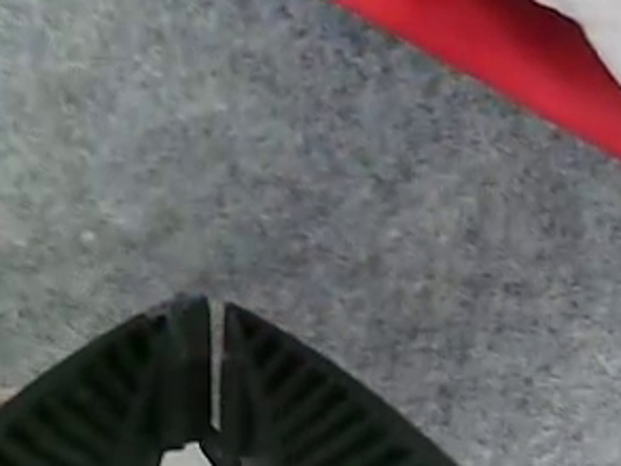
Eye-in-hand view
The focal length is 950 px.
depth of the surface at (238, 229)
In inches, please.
8.8 in.

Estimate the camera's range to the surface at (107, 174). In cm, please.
21.6 cm.

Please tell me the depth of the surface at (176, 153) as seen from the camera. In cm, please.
21.5 cm.

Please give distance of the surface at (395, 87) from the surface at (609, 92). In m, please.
0.051 m.

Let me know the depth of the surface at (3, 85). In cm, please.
20.6 cm.

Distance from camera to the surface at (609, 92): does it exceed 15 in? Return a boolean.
False

